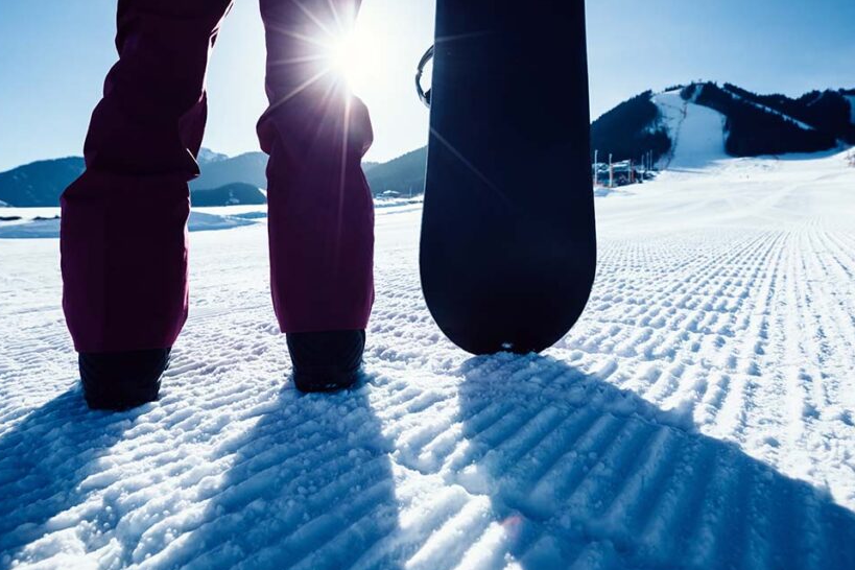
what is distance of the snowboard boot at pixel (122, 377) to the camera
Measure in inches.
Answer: 34.2 in, roughly.
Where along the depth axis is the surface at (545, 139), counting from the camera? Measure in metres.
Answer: Roughly 0.878 m.
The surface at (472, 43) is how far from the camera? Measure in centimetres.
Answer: Around 87.8 cm.
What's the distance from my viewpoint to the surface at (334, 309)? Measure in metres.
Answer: The camera is 0.872 m from the surface at (334, 309).
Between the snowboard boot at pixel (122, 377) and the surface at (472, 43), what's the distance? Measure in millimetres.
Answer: Best guess: 746 mm.
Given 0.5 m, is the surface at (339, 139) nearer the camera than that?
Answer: no
